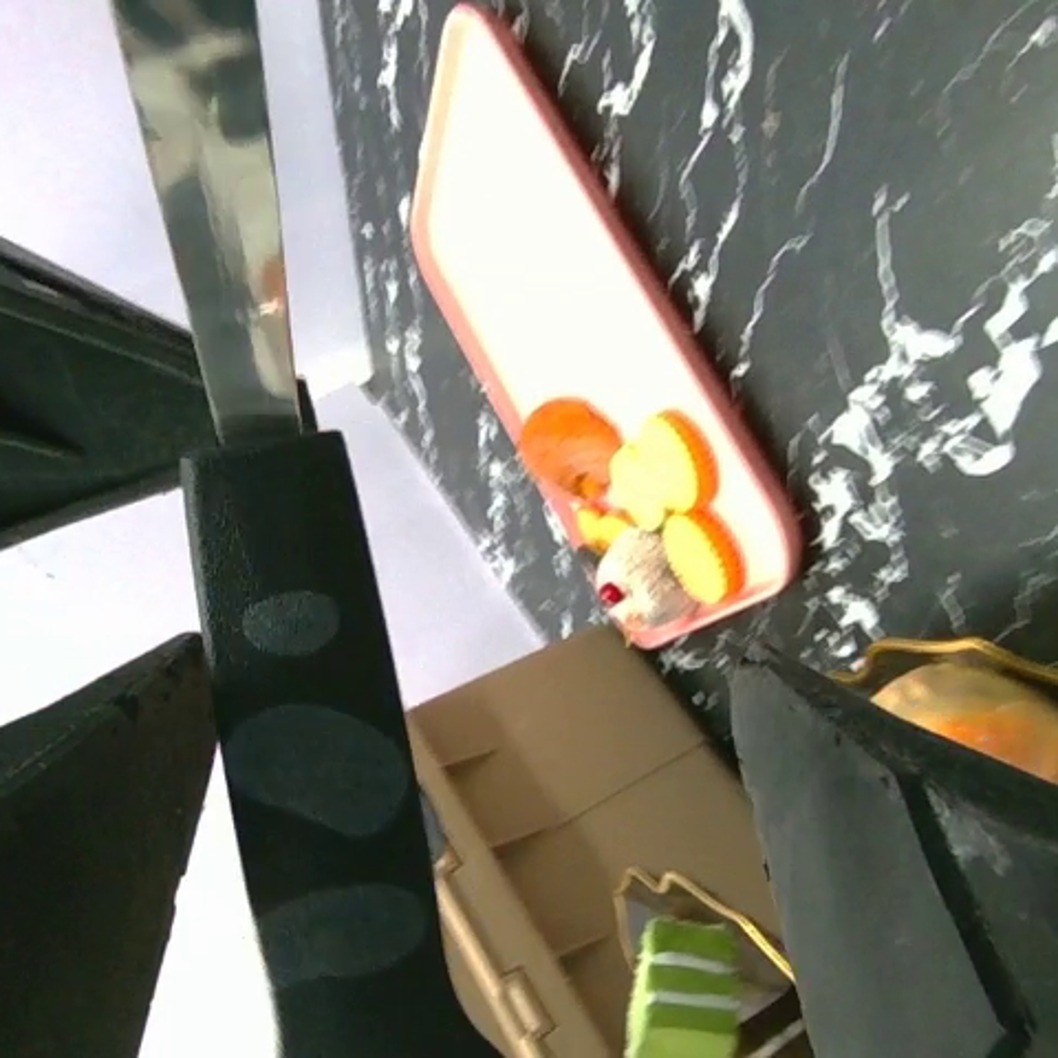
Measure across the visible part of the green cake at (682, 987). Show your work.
Actual span ≈ 3.1 cm
Endpoints: (633, 987), (739, 987)
Span in the image = 739 − 633 = 106 px
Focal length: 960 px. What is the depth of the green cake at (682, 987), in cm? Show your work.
Depth = focal length × actual span ÷ span in the image = 960 × 3.1 ÷ 106 = 28.1 cm
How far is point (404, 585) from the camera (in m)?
0.865
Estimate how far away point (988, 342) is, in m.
0.269
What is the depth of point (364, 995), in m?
0.106
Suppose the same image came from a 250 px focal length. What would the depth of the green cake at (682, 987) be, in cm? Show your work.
Depth = focal length × actual span ÷ span in the image = 250 × 3.1 ÷ 106 = 7.3 cm
